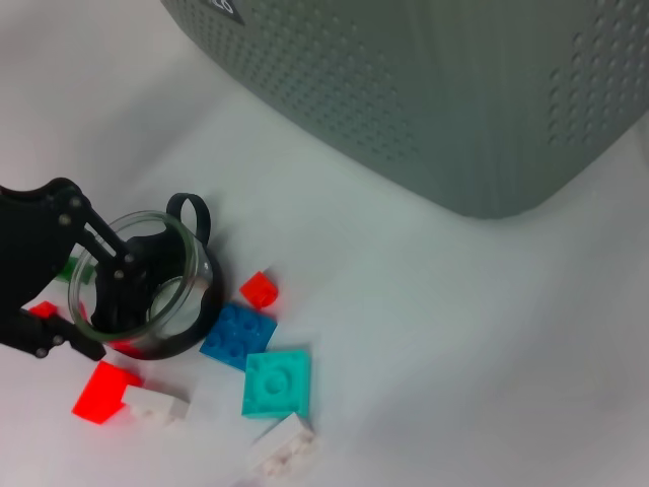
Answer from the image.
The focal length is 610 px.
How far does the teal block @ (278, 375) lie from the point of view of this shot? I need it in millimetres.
309 millimetres

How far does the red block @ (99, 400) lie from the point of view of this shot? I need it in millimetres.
335 millimetres

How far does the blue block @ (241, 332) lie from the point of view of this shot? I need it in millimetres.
330 millimetres

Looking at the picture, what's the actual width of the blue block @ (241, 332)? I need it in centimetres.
3.2 centimetres

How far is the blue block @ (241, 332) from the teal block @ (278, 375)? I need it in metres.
0.035 metres

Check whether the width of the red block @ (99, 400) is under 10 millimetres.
Nope

